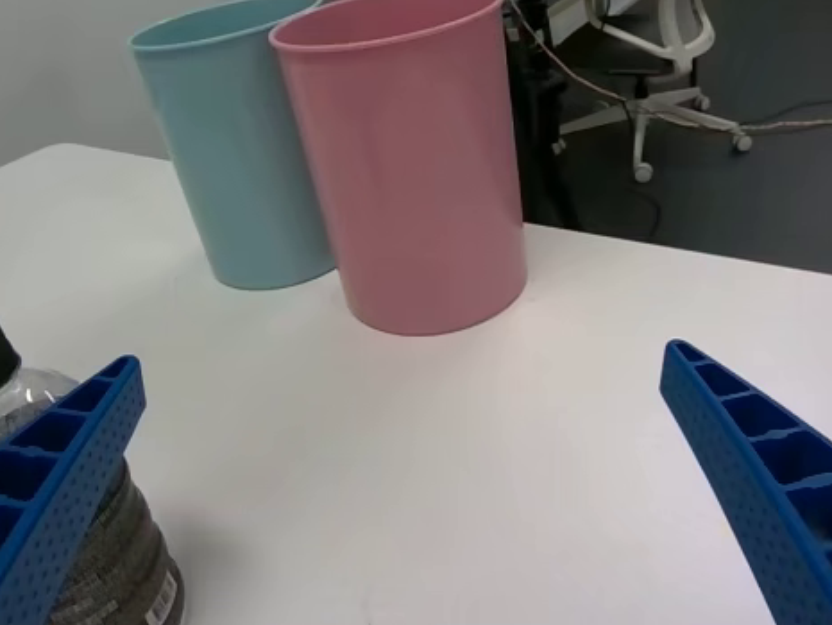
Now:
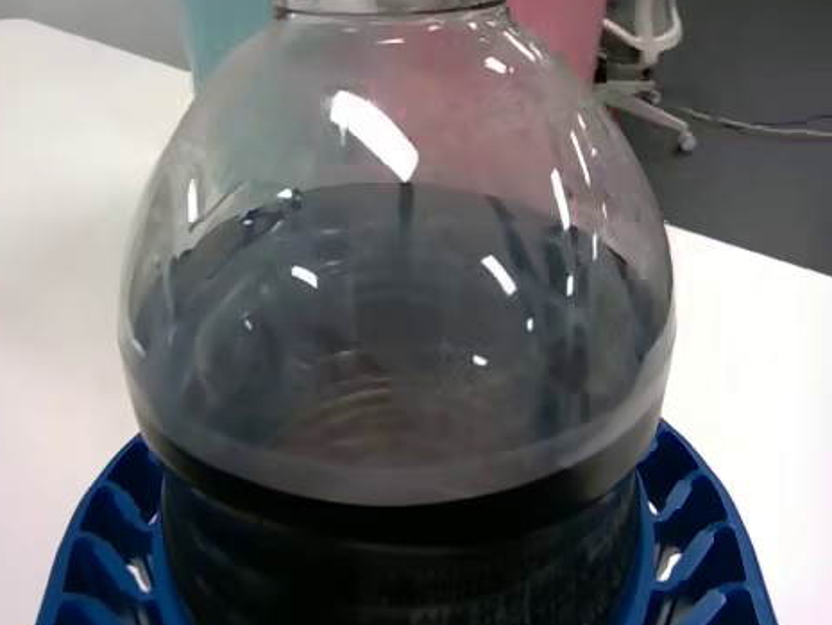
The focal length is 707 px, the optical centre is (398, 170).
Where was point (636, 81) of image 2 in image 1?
[680, 90]
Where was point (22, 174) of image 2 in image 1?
[56, 285]
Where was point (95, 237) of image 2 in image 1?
[113, 331]
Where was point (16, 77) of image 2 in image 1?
[56, 198]
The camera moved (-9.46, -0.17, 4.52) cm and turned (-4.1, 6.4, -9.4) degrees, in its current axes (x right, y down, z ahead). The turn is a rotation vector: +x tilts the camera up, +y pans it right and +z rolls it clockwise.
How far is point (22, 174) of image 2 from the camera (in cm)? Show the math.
Match in image 1: (56, 285)
Lens distortion: small
Without the rotation = (56, 285) rotated by (4.1, -6.4, 9.4) degrees = (-56, 172)
Disparity in x = -56 − 22 = -78 px
Pixels from centre = -56 − 398 = -454 px
Depth = (focal length × move right − pixels from centre × move ahead) / disparity = (707 × (-9.46) − (-454) × 4.52) / (-78) = (-6688.22 − (-2052.08)) / (-78) = -4636.14 / (-78) = 59.4 cm
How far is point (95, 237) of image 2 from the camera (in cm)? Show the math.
Match in image 1: (113, 331)
Lens distortion: small
Without the rotation = (113, 331) rotated by (4.1, -6.4, 9.4) degrees = (1, 229)
Disparity in x = 1 − 95 = -94 px
Pixels from centre = 1 − 398 = -397 px
Depth = (focal length × move right − pixels from centre × move ahead) / disparity = (707 × (-9.46) − (-397) × 4.52) / (-94) = (-6688.22 − (-1794.44)) / (-94) = -4893.78 / (-94) = 52.1 cm
